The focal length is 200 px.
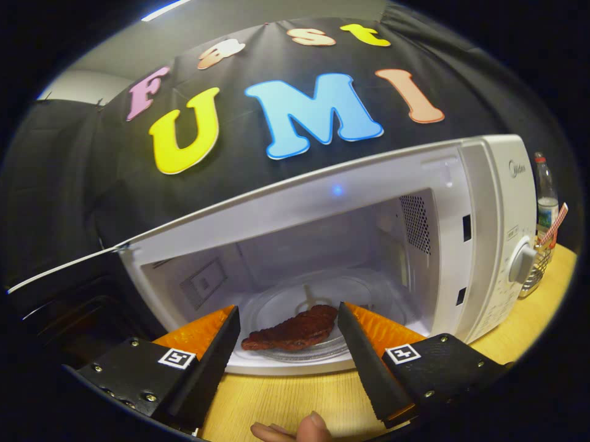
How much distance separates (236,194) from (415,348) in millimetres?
522

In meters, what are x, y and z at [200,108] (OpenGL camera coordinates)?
(-0.309, 0.435, -0.514)

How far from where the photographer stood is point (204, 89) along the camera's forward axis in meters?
0.51

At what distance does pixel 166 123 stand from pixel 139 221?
0.41 meters

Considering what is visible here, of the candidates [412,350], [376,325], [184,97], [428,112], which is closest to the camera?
[412,350]

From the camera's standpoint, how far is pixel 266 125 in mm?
496

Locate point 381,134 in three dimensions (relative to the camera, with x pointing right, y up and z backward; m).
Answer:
(0.241, 0.277, -0.472)

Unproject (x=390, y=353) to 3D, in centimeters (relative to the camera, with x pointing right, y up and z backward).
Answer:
(4.5, -7.0, -6.5)

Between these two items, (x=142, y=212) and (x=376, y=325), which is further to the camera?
(x=142, y=212)

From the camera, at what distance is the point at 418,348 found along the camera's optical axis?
6.4 cm

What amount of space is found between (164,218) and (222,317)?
56.6 cm

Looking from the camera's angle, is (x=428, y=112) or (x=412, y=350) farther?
(x=428, y=112)

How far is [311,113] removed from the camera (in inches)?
19.00

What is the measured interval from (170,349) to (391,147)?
604mm

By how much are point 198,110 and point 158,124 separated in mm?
187

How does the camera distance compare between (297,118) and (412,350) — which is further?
(297,118)

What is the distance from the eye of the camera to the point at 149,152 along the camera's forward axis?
1.770 feet

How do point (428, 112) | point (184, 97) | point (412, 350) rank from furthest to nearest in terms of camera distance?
point (184, 97) → point (428, 112) → point (412, 350)

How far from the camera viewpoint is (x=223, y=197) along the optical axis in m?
0.52

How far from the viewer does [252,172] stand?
1.667 ft

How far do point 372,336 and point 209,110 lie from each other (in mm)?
714

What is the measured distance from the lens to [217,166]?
51.6 centimetres

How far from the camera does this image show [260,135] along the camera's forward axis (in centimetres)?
50.0
